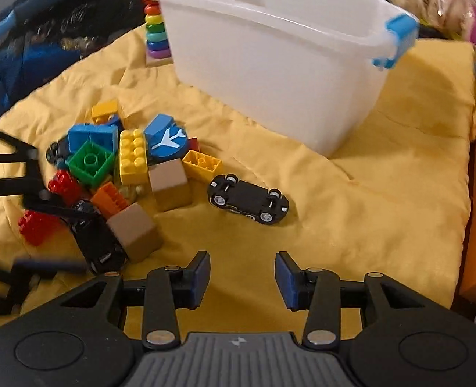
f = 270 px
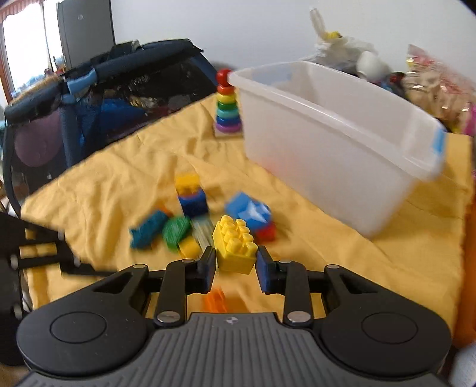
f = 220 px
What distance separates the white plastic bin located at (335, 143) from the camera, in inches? 7.7 in
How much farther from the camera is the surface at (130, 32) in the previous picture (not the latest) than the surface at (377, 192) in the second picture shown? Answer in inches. 9.8 in
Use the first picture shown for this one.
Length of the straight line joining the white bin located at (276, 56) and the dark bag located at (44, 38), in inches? 47.2 in
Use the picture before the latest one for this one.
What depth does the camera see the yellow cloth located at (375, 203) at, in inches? 8.5 in
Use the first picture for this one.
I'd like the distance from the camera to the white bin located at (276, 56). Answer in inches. 7.9 in
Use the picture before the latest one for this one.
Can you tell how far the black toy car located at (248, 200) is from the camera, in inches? 8.3 in
